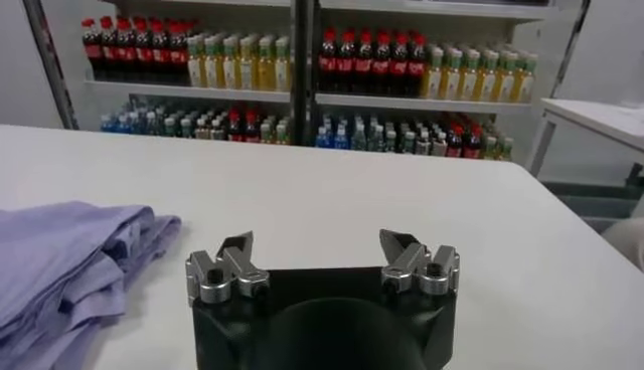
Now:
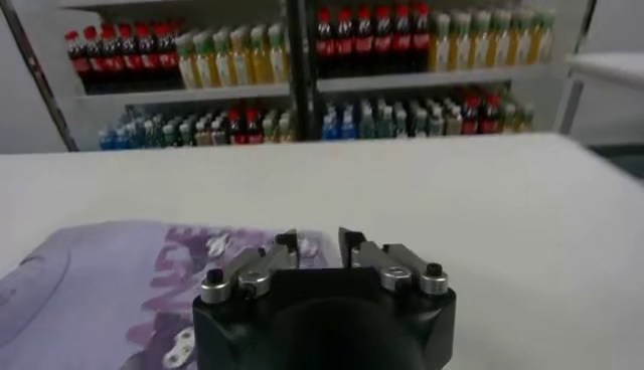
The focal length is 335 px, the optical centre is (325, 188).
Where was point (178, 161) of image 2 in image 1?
[186, 149]
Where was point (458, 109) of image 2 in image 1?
[444, 134]
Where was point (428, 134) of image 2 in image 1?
[414, 153]
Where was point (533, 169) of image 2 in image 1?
[488, 189]
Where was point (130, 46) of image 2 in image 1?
[143, 40]
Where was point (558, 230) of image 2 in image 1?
[495, 236]
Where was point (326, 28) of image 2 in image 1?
[330, 46]
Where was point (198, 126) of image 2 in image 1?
[199, 122]
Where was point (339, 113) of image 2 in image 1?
[334, 125]
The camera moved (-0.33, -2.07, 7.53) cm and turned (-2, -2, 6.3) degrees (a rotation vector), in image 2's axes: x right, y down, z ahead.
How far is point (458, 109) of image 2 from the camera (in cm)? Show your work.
Match in image 1: (444, 134)
Lens distortion: small
Without the rotation = (444, 134) rotated by (2, 2, -6.3) degrees = (451, 107)
Parallax in x = 451 - 458 = -7 px, too small to triangulate
Depth ≈ 134.3 cm
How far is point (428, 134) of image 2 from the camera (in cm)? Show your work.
Match in image 1: (414, 153)
Lens distortion: small
Without the rotation = (414, 153) rotated by (2, 2, -6.3) degrees = (422, 130)
Parallax in x = 422 - 428 = -6 px, too small to triangulate
Depth ≈ 138.3 cm
